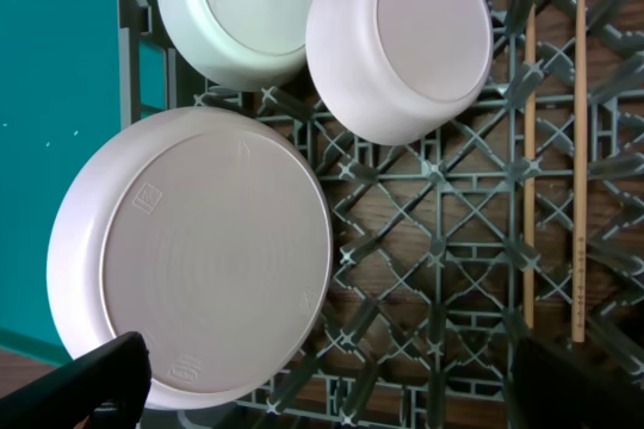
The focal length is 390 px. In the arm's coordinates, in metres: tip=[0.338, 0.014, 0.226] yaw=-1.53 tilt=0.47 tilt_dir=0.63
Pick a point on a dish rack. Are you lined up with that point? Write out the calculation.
Dish rack: at (431, 238)
Going straight down, the gripper lands at: (410, 244)
Offset right in the picture ~ 0.017 m
Offset up in the picture ~ 0.006 m
Picture right, in the arm's axes = (cos(yaw), sin(yaw)) = (cos(-1.53), sin(-1.53)) = (0.041, -0.999)
Picture up, in the arm's axes = (-sin(yaw), cos(yaw)) = (0.999, 0.041)
Move = offset right * picture right + offset up * picture up = 0.017 * (0.041, -0.999) + 0.006 * (0.999, 0.041) = (0.007, -0.017) m
New position = tip + move = (0.338, 0.014) + (0.007, -0.017) = (0.345, -0.003) m
Length of the move = sqrt(0.007**2 + (-0.017)**2) = 0.018 m
Lined up (within 0.02 m)? 0.018 < 0.02, so yes
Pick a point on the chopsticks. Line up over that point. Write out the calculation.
Chopsticks: at (576, 179)
Going straight down, the gripper lands at: (410, 244)
Offset right in the picture ~ 0.114 m
Offset up in the picture ~ 0.051 m
Picture right, in the arm's axes = (cos(yaw), sin(yaw)) = (cos(-1.53), sin(-1.53)) = (0.041, -0.999)
Picture up, in the arm's axes = (-sin(yaw), cos(yaw)) = (0.999, 0.041)
Move = offset right * picture right + offset up * picture up = 0.114 * (0.041, -0.999) + 0.051 * (0.999, 0.041) = (0.056, -0.112) m
New position = tip + move = (0.338, 0.014) + (0.056, -0.112) = (0.394, -0.098) m
Length of the move = sqrt(0.056**2 + (-0.112)**2) = 0.125 m
Lined up before moving (within 0.02 m)? 0.125 >= 0.02, so no
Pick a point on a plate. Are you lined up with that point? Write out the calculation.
Plate: at (204, 250)
Going straight down, the gripper lands at: (410, 244)
Offset right in the picture ~ -0.101 m
Offset up in the picture ~ 0.008 m
Picture right, in the arm's axes = (cos(yaw), sin(yaw)) = (cos(-1.53), sin(-1.53)) = (0.041, -0.999)
Picture up, in the arm's axes = (-sin(yaw), cos(yaw)) = (0.999, 0.041)
Move = offset right * picture right + offset up * picture up = -0.101 * (0.041, -0.999) + 0.008 * (0.999, 0.041) = (0.004, 0.101) m
New position = tip + move = (0.338, 0.014) + (0.004, 0.101) = (0.342, 0.115) m
Length of the move = sqrt(0.004**2 + 0.101**2) = 0.101 m
Lined up (within 0.02 m)? 0.101 >= 0.02, so no
